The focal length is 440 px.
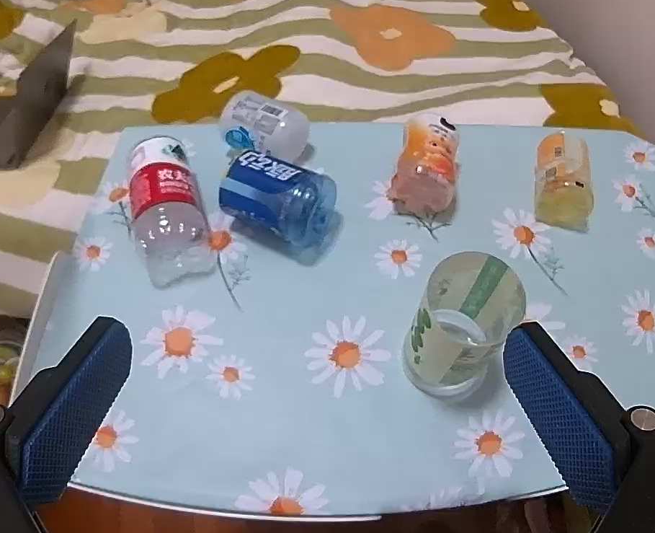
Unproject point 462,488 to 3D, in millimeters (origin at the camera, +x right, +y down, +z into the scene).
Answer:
(95, 163, 281)

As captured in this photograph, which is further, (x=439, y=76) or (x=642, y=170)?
(x=439, y=76)

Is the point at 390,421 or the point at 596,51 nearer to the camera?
the point at 390,421

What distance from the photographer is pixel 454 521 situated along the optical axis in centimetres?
86.8

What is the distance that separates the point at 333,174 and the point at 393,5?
78.6cm

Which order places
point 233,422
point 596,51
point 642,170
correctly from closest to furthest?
point 233,422 → point 642,170 → point 596,51

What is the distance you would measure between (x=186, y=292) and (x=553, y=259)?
0.334 m

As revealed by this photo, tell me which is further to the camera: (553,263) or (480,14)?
(480,14)

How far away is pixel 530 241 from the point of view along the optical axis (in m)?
0.396

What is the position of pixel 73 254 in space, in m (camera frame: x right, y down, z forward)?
(-0.242, -0.004, 0.376)

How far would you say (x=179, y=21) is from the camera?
952 mm

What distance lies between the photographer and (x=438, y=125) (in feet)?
1.300

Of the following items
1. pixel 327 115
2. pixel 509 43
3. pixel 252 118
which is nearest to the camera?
pixel 252 118

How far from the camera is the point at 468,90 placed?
0.700 meters

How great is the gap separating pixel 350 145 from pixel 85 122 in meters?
0.615

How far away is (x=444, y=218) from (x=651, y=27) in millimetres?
857

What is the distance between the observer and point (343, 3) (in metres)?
0.928

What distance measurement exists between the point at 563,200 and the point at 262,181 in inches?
10.89

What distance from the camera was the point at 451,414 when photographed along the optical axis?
1.025 ft

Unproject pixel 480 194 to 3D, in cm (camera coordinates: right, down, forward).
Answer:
(15.4, -6.9, 42.5)

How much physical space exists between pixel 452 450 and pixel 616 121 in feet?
1.942

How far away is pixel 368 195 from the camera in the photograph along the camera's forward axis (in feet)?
1.393

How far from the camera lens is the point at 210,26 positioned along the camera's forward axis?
0.940 m
